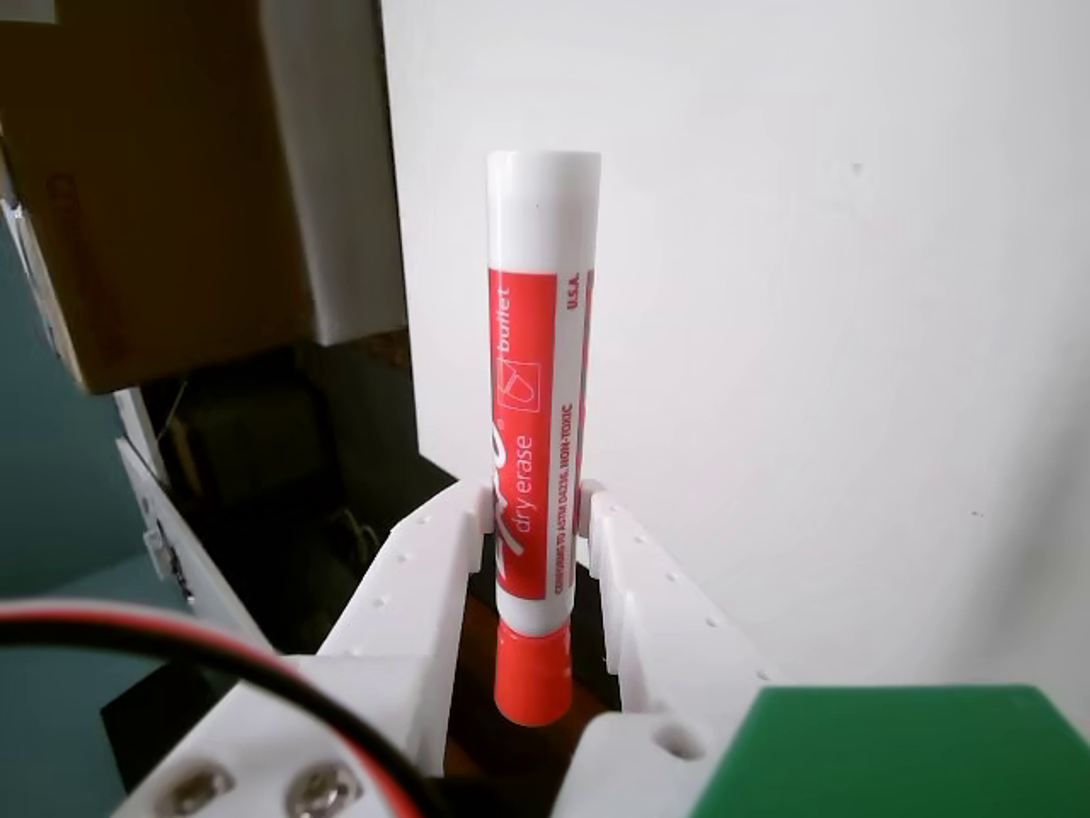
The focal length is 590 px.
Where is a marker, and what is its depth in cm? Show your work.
Position in the image: (544, 442)
Edges: (493, 439), (581, 439)
Span in the image = 581 - 493 = 88 px
True span ≈ 2.1 cm
Distance = focal length · true span / span in the image = 590 · 2.1 / 88 = 14.1 cm
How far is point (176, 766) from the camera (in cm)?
6.4
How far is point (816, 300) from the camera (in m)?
0.249
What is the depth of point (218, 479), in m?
2.851
